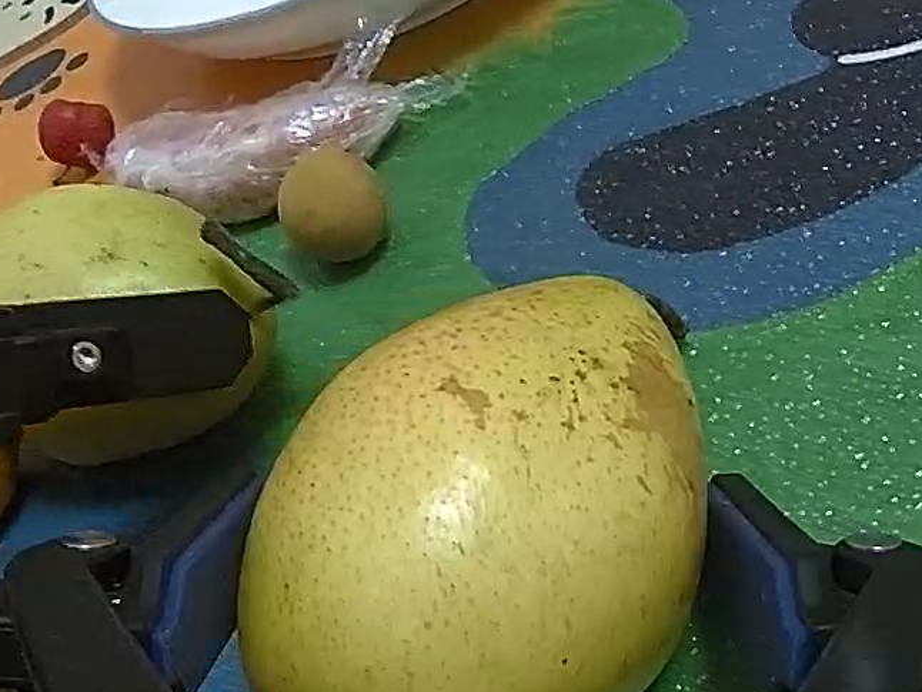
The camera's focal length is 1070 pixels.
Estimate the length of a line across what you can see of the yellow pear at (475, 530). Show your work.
Physical size ≈ 5.3 cm
Opposite edges: (251, 530), (702, 530)
Apparent size = 702 − 251 = 451 px
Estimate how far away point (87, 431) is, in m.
0.207
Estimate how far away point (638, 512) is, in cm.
11.7
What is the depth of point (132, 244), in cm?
20.8
